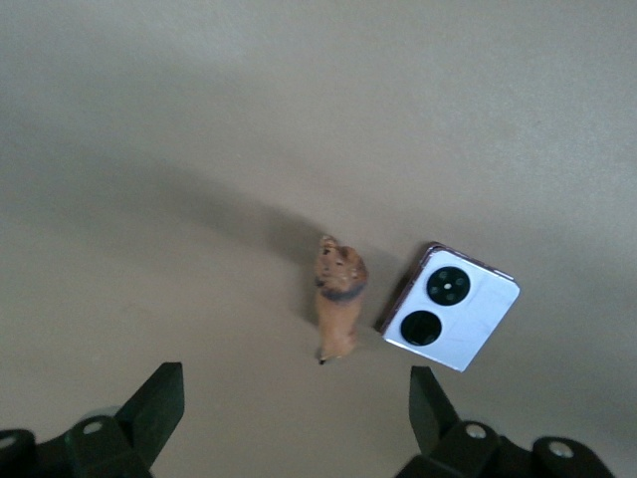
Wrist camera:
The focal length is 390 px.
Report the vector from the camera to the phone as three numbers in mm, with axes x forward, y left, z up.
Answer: (278, -93, -48)
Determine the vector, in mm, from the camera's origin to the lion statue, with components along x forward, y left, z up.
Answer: (231, -10, -33)
